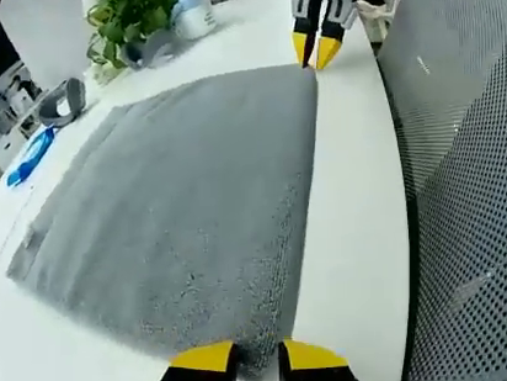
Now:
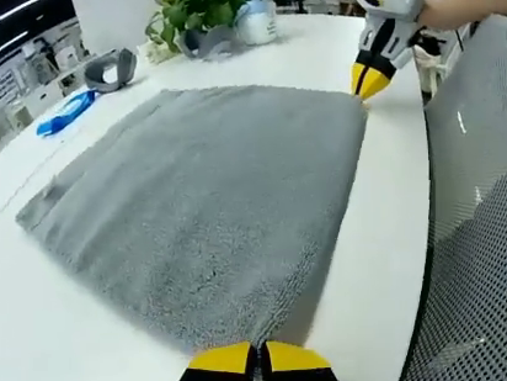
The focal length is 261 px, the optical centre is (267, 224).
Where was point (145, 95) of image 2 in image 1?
[99, 118]
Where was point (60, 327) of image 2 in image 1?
[70, 368]
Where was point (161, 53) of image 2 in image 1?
[107, 72]
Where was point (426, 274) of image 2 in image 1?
[411, 230]
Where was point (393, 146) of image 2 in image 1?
[350, 104]
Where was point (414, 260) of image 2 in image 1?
[394, 218]
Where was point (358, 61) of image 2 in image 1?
[297, 30]
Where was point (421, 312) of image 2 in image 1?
[413, 271]
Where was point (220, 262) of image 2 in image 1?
[197, 264]
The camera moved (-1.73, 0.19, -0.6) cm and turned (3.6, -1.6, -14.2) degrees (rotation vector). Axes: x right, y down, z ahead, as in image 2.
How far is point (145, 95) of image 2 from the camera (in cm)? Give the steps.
Match in image 1: (99, 118)
Lens distortion: too large to triangulate
Depth ≈ 43.9 cm
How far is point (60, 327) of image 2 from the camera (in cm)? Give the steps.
Match in image 1: (70, 368)
Lens distortion: too large to triangulate
Depth ≈ 14.3 cm
